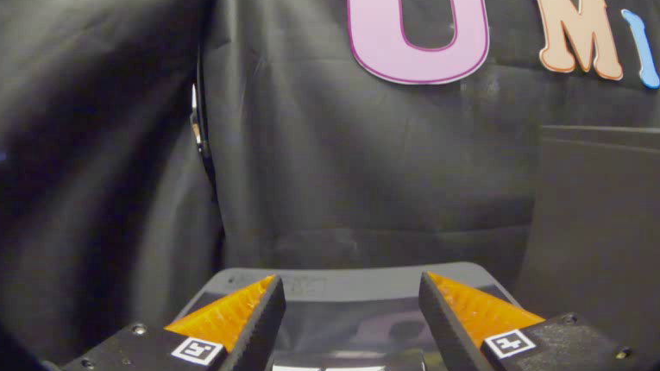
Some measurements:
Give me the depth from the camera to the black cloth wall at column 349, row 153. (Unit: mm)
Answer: I'd say 481 mm.
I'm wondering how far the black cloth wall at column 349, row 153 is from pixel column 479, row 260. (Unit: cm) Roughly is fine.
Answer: Looks like 37 cm.
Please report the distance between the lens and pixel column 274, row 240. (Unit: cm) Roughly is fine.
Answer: It's roughly 52 cm from the lens.
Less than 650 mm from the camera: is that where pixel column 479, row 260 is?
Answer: Yes
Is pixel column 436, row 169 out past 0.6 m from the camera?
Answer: No
